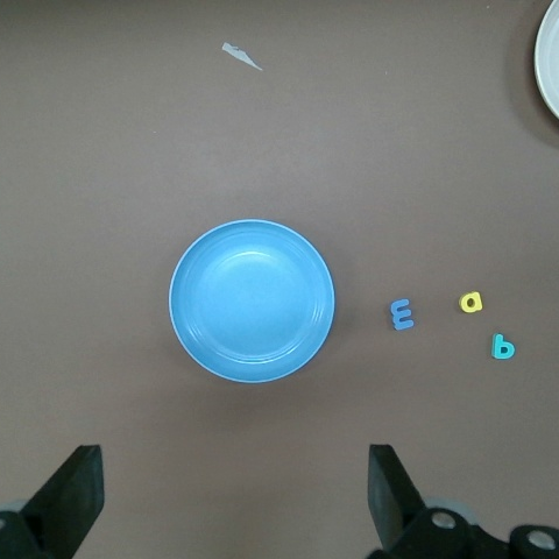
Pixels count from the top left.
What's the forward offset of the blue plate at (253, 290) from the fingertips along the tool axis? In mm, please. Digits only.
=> 395
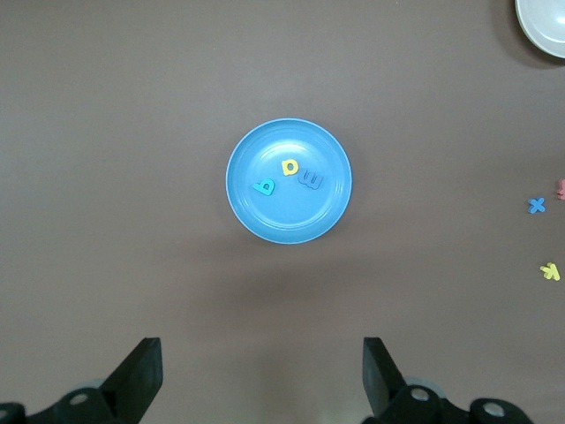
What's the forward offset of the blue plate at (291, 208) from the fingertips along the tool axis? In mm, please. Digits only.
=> 401
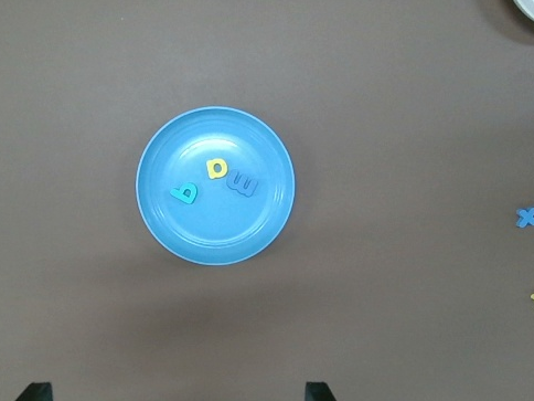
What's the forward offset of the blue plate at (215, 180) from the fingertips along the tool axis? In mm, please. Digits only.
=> 394
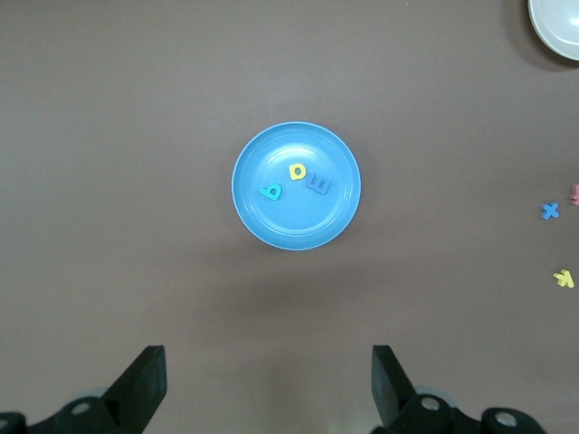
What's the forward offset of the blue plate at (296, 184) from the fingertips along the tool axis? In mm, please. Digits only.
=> 399
